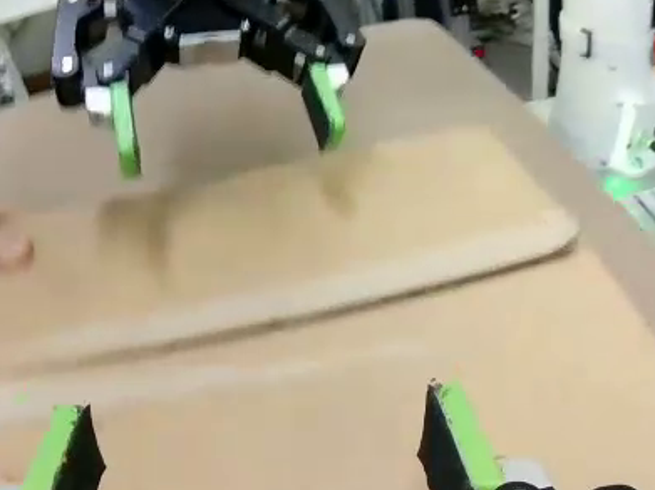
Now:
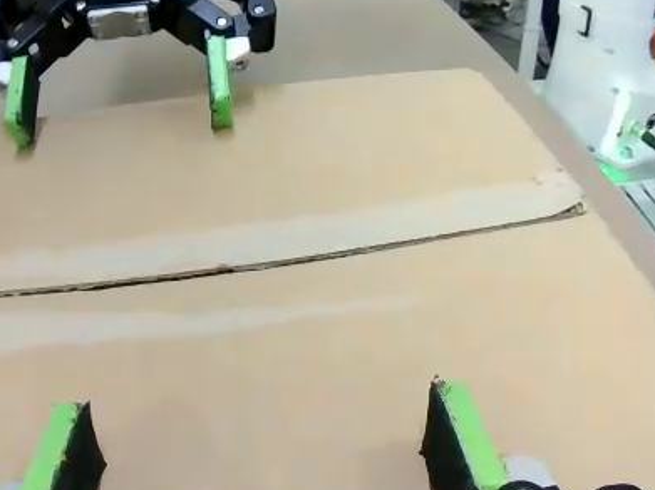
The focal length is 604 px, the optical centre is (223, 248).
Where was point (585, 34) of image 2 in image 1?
[587, 55]
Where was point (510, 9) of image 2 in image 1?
[518, 16]
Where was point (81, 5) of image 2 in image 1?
moved
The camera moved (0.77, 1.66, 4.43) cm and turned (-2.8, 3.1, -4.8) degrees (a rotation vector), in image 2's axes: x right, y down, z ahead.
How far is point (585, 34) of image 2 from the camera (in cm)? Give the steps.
Same point in image 1: (587, 55)
Lens distortion: too large to triangulate
Depth by eye ≈ 53.8 cm
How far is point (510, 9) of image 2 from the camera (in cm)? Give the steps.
Same point in image 1: (518, 16)
Lens distortion: too large to triangulate
Depth by eye ≈ 253.0 cm
